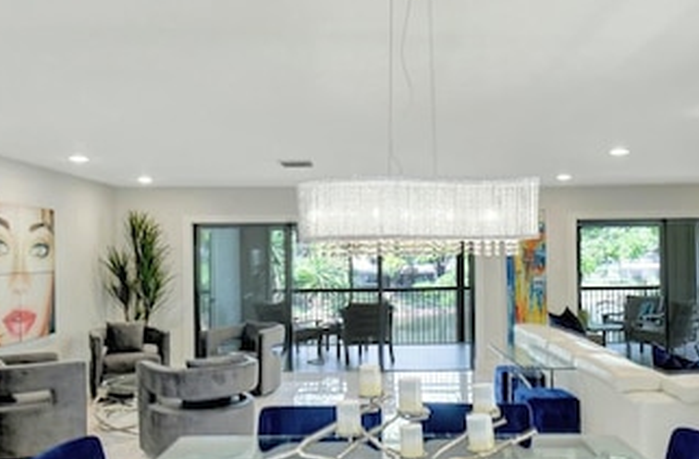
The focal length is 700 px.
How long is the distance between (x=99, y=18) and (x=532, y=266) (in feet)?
22.3

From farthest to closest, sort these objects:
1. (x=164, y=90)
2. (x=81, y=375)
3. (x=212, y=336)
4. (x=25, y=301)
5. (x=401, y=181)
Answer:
(x=212, y=336) > (x=25, y=301) > (x=81, y=375) > (x=164, y=90) > (x=401, y=181)

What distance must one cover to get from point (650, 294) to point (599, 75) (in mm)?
6046

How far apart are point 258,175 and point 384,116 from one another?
10.2 ft

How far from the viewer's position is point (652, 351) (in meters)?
8.14

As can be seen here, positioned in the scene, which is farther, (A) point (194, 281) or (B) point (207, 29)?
(A) point (194, 281)

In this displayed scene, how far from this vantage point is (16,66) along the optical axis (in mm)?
3393

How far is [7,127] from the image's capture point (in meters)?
4.80

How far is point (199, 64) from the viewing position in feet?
10.9

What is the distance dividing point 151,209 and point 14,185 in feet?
7.67

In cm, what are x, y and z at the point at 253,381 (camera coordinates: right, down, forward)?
(-74, 119, 539)

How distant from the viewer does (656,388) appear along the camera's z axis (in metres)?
3.89

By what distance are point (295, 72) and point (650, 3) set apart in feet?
5.34

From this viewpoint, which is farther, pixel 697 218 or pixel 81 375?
pixel 697 218

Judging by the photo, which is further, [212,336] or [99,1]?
[212,336]

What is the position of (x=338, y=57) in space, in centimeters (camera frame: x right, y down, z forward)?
(-4, -76, 321)

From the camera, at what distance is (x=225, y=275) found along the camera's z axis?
8729 mm

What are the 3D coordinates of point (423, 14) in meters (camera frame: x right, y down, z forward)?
(0.28, -0.79, 2.65)

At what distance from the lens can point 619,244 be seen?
344 inches

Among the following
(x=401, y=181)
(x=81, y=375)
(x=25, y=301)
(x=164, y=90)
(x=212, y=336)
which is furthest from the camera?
(x=212, y=336)

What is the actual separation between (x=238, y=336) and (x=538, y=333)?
3.59m

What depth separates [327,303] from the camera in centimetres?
908

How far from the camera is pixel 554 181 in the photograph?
26.7ft
